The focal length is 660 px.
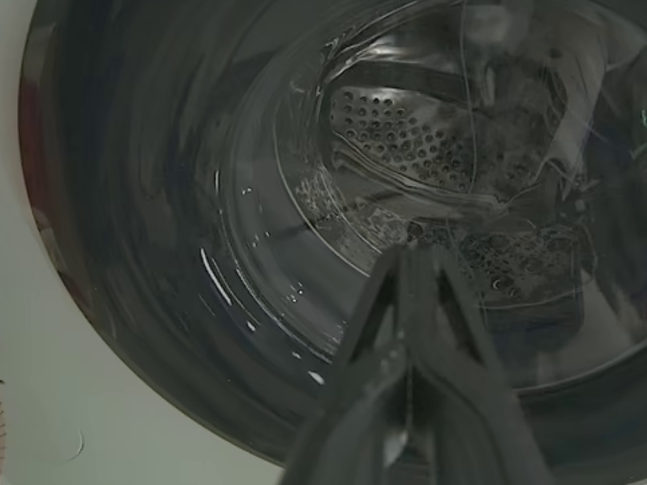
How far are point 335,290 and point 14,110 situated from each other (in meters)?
0.230

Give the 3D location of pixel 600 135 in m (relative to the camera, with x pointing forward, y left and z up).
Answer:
(0.367, -0.164, 0.063)

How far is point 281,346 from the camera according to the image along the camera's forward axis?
0.468 metres

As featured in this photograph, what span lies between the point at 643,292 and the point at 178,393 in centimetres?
32.2

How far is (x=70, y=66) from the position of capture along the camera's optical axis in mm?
343

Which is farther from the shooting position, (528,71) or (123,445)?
(123,445)

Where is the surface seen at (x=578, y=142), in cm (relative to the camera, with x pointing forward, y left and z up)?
(37.7, -15.4, 6.0)

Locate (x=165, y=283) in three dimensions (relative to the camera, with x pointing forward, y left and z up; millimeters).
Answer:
(418, 96, -26)

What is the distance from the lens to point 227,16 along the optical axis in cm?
33.1

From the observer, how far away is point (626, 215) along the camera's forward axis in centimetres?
38.4

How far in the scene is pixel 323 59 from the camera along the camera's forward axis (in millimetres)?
365

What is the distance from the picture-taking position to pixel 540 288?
0.447 metres

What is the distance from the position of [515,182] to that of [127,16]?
24.3 centimetres

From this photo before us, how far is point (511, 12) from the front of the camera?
1.079ft

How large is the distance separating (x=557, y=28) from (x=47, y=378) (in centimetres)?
45.4

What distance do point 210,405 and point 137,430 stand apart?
11.8 cm

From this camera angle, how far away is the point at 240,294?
17.29 inches

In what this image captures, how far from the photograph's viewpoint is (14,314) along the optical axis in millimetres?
497

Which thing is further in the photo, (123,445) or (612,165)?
(123,445)

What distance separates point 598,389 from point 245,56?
317mm
